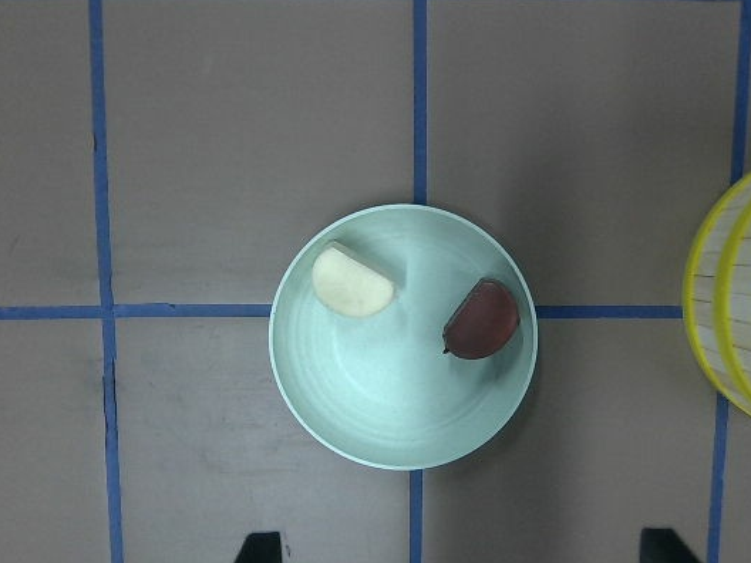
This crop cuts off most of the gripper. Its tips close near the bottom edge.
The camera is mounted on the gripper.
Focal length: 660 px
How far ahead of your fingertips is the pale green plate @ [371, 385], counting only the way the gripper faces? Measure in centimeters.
The pale green plate @ [371, 385] is 35.5 centimeters ahead.
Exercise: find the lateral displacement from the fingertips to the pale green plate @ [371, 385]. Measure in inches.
Close to 1.6 inches left.
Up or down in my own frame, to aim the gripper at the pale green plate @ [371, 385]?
For pointing at the pale green plate @ [371, 385], the required vertical shift in the gripper's frame is down.
